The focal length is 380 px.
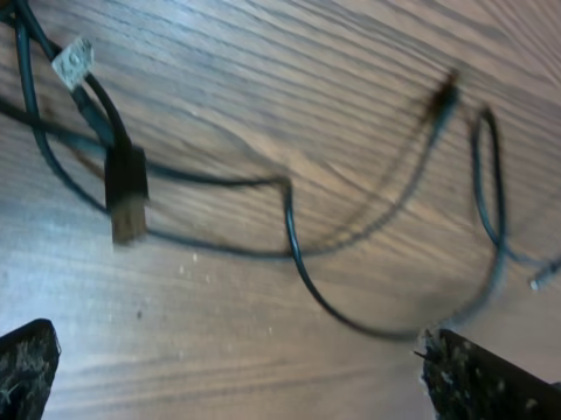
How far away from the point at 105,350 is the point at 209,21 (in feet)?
0.655

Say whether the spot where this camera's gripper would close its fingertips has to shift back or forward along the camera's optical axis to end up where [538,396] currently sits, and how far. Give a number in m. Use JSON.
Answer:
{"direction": "back", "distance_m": 0.028}

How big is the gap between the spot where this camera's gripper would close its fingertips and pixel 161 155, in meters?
0.124

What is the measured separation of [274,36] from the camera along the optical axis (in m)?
0.189

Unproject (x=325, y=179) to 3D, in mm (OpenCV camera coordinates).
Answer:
(28, -20, 246)

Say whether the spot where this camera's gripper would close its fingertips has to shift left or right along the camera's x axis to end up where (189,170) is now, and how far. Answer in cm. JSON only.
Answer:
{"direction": "left", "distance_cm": 3.9}

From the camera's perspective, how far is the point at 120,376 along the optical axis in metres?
0.243

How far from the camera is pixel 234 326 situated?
26.9 cm

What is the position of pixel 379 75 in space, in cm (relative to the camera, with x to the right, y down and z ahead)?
(5.7, -7.9, 22.8)

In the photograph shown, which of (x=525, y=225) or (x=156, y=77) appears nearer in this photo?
(x=156, y=77)

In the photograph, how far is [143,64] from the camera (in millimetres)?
167

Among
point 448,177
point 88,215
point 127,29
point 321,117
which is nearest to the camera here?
point 127,29

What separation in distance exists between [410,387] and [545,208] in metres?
0.237

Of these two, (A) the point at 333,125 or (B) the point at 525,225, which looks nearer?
(A) the point at 333,125

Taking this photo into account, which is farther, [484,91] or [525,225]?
[525,225]

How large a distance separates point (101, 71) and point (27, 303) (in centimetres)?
12.9

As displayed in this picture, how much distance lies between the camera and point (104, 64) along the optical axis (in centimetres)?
16.0

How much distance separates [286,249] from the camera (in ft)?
0.845

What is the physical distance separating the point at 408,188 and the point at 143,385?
235 millimetres

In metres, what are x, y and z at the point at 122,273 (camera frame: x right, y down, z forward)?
(-0.091, 0.036, 0.210)

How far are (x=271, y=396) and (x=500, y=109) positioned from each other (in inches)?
11.51

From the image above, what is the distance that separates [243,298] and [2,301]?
142 millimetres

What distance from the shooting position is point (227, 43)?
7.07 inches

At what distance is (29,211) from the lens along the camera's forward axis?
172 millimetres

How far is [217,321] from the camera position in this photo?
260 mm

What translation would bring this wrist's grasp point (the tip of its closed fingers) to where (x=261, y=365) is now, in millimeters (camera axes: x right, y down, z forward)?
(-6, 91, 209)

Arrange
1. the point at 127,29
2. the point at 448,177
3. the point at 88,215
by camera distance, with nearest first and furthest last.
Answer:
the point at 127,29, the point at 88,215, the point at 448,177
